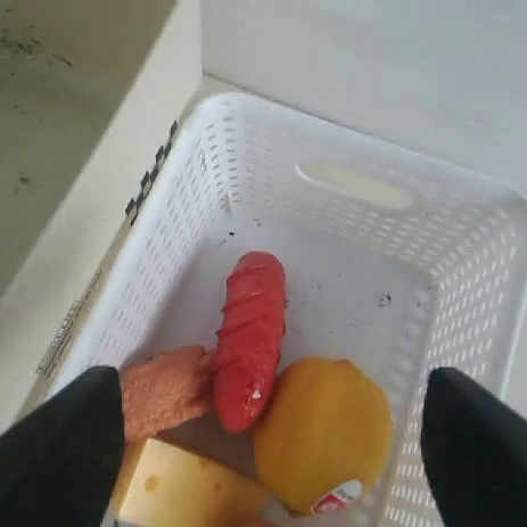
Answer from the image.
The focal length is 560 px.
You point straight at the cheese wedge at 173,492 after moving four centimetres to the left and ten centimetres down.
Along the tool axis, the cheese wedge at 173,492 sits beyond the tool tip by eight centimetres.
